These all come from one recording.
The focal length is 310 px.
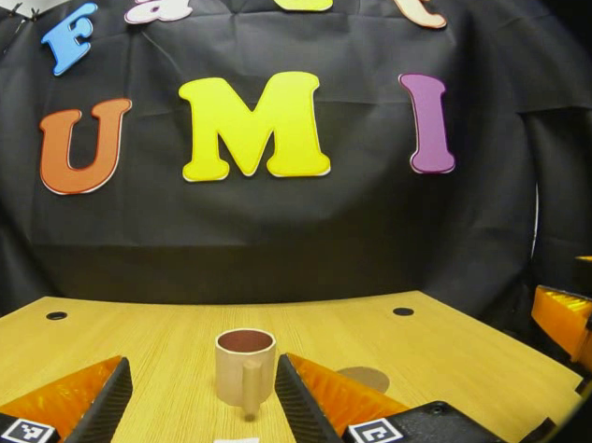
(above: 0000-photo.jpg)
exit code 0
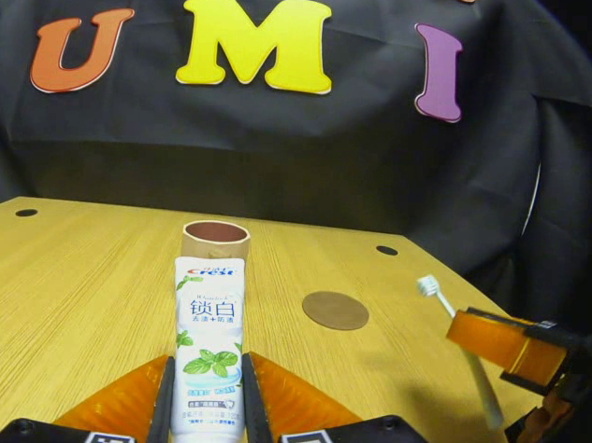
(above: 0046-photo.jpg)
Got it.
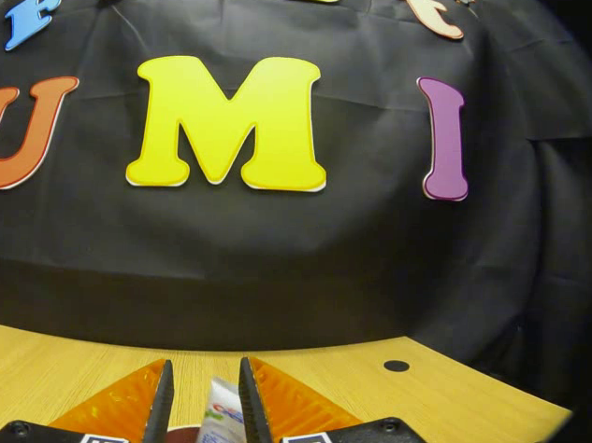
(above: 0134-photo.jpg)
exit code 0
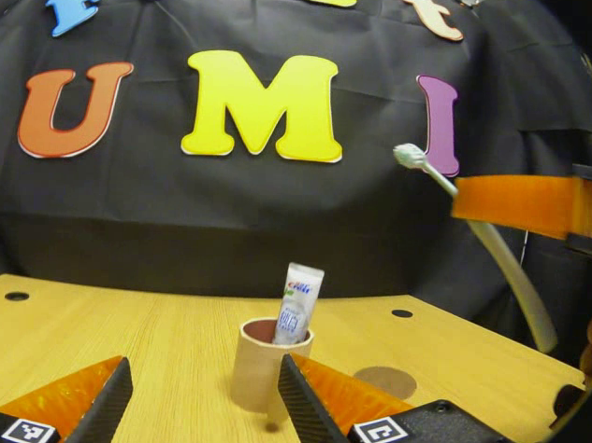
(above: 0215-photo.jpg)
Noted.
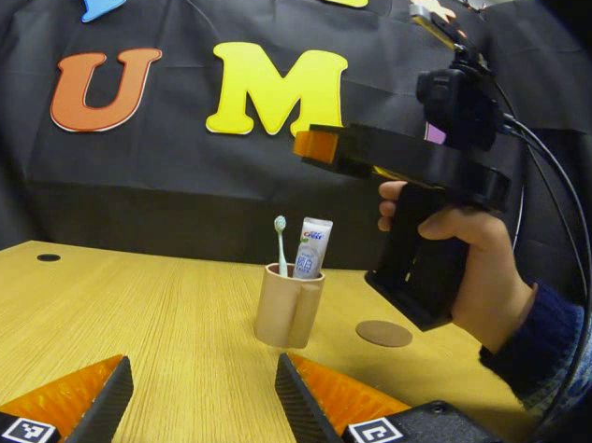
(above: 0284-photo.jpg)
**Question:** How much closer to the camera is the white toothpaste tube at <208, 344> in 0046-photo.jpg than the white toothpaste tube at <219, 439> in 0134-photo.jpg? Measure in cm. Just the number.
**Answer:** 2.3

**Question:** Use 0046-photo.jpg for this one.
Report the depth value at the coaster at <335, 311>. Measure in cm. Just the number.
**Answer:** 37.4

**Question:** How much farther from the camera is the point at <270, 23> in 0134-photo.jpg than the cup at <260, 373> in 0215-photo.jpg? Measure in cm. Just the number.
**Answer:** 29.9

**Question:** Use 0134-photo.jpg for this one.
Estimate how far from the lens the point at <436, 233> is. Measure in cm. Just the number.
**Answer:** 58.2

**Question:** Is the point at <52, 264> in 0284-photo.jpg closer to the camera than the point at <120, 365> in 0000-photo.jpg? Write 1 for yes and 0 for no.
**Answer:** 0

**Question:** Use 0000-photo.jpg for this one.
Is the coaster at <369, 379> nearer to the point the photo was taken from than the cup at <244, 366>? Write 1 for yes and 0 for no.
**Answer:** 0

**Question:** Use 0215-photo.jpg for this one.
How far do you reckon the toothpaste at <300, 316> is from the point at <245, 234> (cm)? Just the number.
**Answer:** 35.2

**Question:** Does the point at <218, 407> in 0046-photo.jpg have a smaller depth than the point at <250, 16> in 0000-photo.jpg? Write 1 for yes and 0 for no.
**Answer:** 1

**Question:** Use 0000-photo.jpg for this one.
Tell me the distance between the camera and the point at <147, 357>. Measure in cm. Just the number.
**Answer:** 39.2

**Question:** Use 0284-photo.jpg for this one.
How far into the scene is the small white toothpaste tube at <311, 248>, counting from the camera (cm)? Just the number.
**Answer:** 36.4

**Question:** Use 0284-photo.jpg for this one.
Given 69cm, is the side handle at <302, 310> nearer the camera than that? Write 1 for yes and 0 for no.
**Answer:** 1

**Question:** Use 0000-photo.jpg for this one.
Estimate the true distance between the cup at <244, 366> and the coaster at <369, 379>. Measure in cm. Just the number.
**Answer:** 21.0

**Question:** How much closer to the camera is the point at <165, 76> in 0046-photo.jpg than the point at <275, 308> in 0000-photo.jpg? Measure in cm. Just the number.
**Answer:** 12.9

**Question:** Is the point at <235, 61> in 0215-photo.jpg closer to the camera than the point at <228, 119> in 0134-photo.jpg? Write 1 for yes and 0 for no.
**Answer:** 0

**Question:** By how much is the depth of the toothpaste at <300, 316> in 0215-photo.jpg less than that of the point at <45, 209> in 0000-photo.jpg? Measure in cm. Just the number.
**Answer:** 31.8

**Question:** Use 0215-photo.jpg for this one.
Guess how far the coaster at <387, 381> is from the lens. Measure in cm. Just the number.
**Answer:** 33.0

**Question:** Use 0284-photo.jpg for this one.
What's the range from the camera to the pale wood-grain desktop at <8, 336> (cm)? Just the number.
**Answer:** 17.7

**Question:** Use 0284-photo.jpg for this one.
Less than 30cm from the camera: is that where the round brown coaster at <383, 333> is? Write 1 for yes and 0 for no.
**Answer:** 0

